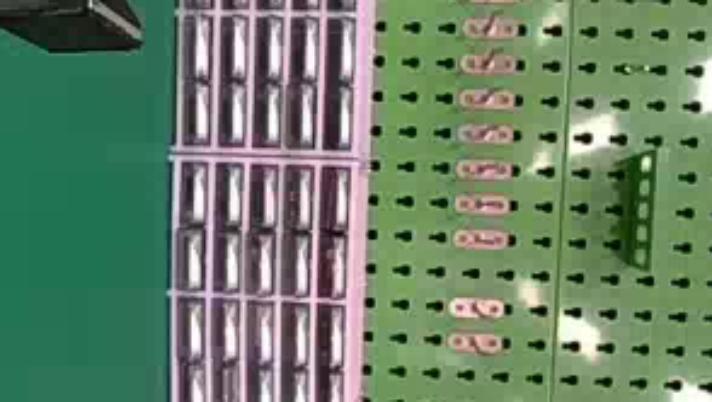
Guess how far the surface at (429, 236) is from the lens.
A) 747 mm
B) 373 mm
A)

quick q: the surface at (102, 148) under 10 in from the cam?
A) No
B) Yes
A)

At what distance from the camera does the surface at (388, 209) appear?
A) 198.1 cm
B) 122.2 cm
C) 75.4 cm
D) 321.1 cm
C)

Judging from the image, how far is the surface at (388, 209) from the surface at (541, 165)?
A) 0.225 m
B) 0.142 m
A)

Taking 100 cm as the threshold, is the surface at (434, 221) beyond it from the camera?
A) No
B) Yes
A)

